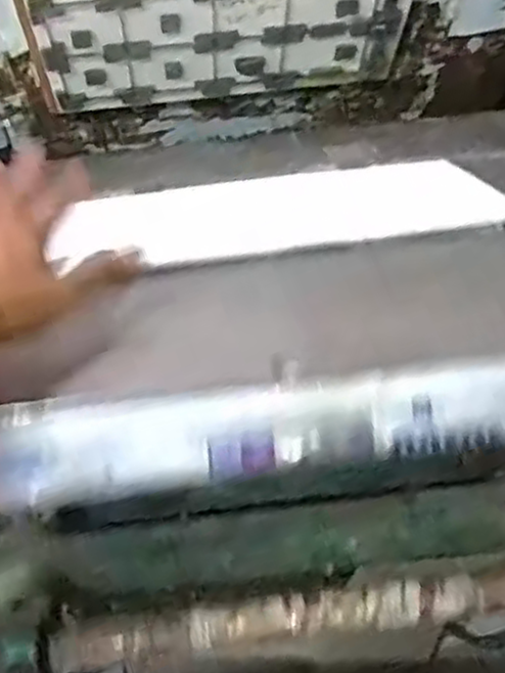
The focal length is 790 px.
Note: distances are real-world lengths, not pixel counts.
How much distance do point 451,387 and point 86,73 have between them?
562 mm

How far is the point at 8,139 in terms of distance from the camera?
3.020 ft

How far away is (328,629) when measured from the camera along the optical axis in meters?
0.525

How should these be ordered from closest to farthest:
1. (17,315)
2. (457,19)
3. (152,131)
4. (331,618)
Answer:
(17,315) → (331,618) → (457,19) → (152,131)

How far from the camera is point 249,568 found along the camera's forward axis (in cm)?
61.4

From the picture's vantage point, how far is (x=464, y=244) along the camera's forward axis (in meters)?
0.550

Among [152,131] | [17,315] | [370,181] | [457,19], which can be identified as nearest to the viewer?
[17,315]

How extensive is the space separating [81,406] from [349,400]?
0.139 m

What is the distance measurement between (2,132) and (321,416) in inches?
26.12

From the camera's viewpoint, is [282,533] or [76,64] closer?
[282,533]

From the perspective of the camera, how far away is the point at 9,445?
1.337ft

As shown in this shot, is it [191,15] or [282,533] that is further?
[191,15]

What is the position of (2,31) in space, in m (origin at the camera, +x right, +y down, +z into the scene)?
(-0.247, -0.301, 0.744)

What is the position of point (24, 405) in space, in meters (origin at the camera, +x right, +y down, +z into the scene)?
(-0.118, 0.035, 0.407)

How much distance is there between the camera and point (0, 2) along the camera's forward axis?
711 mm

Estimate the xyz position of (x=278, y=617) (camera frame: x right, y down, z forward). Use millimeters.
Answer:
(16, 176, 524)

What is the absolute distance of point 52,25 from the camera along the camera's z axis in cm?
73.9

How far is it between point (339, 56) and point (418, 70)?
13.3cm

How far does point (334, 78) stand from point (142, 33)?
0.244 m

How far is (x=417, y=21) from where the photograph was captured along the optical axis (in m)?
0.847

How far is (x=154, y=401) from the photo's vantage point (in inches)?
16.41

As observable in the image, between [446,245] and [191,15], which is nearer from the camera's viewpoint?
[446,245]

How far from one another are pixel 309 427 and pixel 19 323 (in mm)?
159
